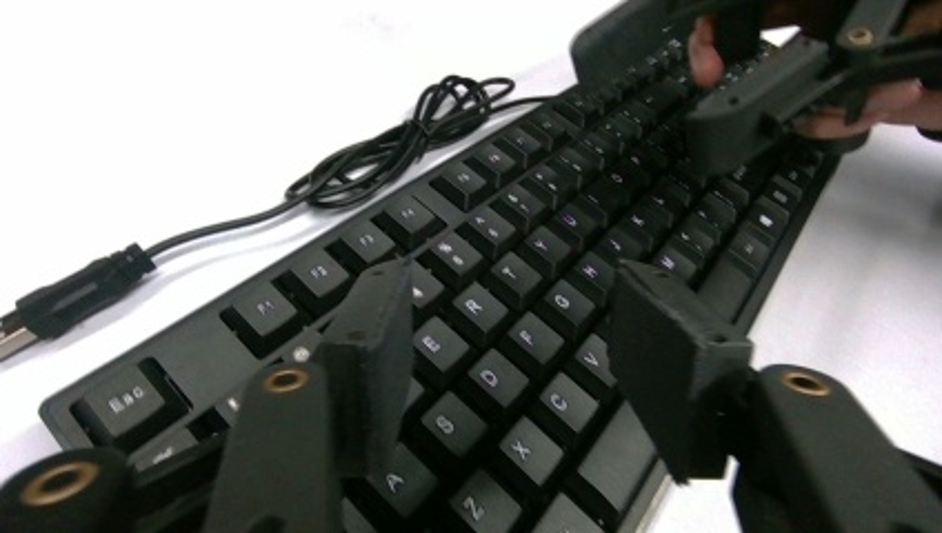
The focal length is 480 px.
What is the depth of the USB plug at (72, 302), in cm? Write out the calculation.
Actual span: about 1.3 cm
Opposite edges: (61, 280), (80, 318)
Span in pixels = sqrt((80 - 61)^2 + (318 - 280)^2) = 42 px
Depth = focal length * actual span / span in pixels = 480 * 1.3 / 42 = 14.9 cm
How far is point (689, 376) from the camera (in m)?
0.072
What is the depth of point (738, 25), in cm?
20.0
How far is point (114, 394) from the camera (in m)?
0.115
